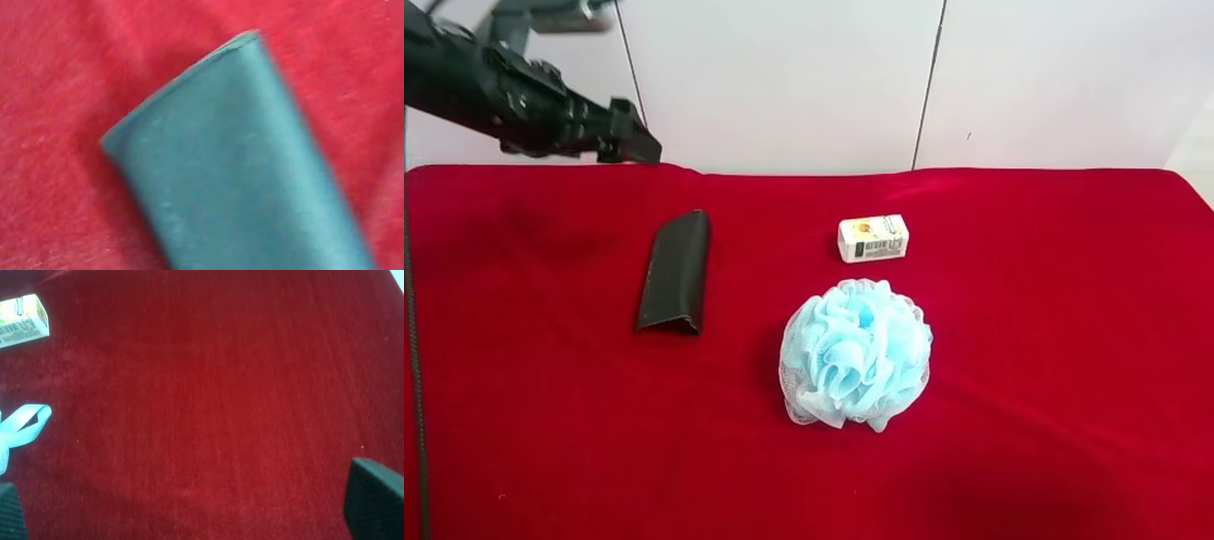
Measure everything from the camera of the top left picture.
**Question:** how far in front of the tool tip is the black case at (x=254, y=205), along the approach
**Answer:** about 10.6 centimetres

